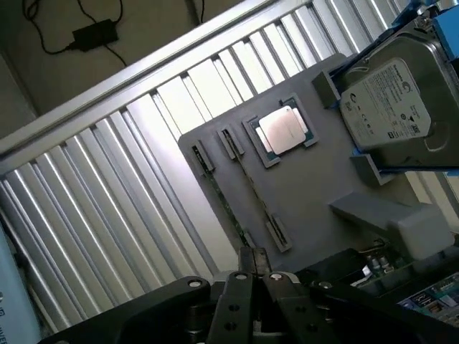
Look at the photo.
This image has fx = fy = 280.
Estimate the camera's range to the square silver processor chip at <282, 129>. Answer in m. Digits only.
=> 0.295
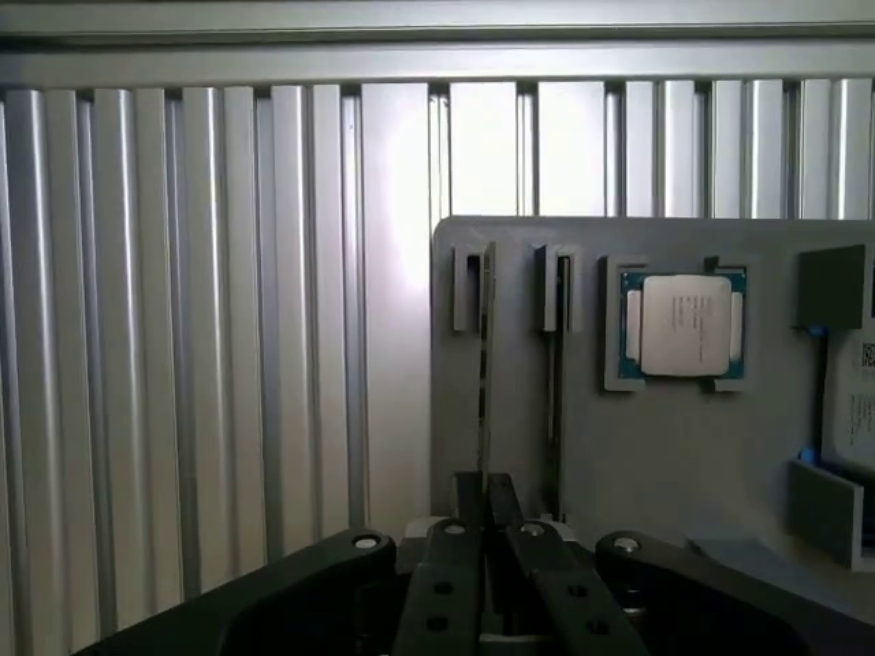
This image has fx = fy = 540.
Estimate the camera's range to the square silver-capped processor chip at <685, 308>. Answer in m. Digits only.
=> 0.223
